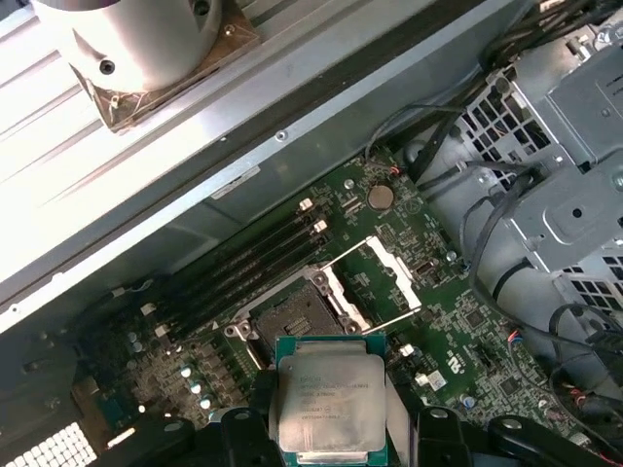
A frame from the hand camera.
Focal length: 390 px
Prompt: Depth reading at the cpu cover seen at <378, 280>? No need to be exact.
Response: ~31 cm.

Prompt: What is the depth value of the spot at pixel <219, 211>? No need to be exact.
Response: ~24 cm.

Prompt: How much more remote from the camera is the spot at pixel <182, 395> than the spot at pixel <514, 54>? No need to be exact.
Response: ~6 cm.

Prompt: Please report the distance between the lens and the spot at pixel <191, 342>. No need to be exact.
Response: ~31 cm.

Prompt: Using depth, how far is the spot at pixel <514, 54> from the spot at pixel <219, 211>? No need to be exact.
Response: ~21 cm.

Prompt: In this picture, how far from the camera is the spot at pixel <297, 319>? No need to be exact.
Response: ~31 cm.

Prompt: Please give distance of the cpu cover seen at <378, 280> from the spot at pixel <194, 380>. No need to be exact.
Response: ~17 cm.

